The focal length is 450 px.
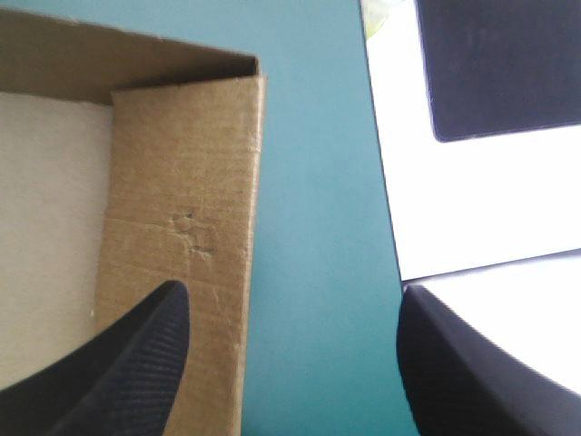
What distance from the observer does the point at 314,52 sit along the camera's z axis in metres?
0.31

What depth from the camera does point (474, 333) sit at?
0.09 m

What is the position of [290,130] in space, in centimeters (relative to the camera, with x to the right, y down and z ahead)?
(0.1, -4.5, 30.1)

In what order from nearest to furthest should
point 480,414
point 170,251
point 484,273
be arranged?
1. point 480,414
2. point 170,251
3. point 484,273

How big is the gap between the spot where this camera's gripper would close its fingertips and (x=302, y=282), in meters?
0.18

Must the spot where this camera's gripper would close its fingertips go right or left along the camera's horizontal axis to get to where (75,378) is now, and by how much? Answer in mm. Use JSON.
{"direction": "left", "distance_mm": 36}

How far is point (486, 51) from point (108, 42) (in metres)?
0.30

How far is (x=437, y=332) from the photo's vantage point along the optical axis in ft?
0.31

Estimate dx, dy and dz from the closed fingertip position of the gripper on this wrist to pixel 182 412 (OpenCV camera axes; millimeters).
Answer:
(-50, 66, 84)

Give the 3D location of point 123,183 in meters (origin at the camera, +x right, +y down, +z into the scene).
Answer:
(-0.089, -0.007, 0.241)

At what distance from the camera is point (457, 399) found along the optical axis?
3.32 inches

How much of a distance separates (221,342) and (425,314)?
0.388 ft

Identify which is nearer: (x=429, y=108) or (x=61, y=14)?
(x=61, y=14)

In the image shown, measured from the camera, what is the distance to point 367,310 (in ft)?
1.02

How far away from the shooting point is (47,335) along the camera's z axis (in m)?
0.27

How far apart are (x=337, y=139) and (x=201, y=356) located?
0.17 metres

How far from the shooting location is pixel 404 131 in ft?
1.17

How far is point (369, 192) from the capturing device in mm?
313

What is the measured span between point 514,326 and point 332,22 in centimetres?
28.4

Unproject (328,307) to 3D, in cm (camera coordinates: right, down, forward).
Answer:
(2.6, 7.5, 30.4)

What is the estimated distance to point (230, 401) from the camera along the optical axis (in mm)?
192

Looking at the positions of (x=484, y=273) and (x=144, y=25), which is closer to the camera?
(x=144, y=25)

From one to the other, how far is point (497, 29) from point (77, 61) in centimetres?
32.4

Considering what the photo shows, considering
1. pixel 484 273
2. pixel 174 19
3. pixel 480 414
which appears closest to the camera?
pixel 480 414

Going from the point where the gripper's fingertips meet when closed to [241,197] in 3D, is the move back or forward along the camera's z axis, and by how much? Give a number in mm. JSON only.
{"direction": "forward", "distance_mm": 70}

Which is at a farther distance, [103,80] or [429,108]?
[429,108]

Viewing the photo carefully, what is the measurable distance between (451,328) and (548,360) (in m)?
0.35
